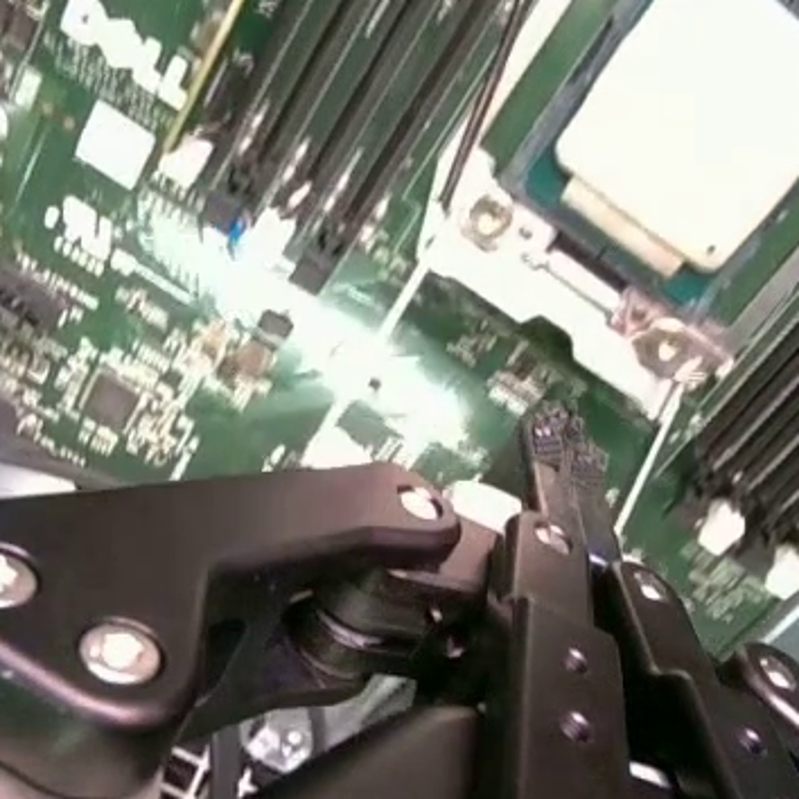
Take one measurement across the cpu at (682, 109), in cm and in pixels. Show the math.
Real size ≈ 4.2 cm
Edges: (613, 58), (789, 188)
Size in the image = √((789 - 613)² + (188 - 58)²) = 219 px
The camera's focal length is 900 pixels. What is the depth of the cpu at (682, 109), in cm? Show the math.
Depth = focal length · real size / size in the image = 900 · 4.2 / 219 = 17.3 cm
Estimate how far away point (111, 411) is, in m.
0.211
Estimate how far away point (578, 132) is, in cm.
17.0
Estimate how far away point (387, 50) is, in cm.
17.0
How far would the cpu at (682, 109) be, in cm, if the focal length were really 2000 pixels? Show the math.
Depth = focal length · real size / size in the image = 2000 · 4.2 / 219 = 38.4 cm
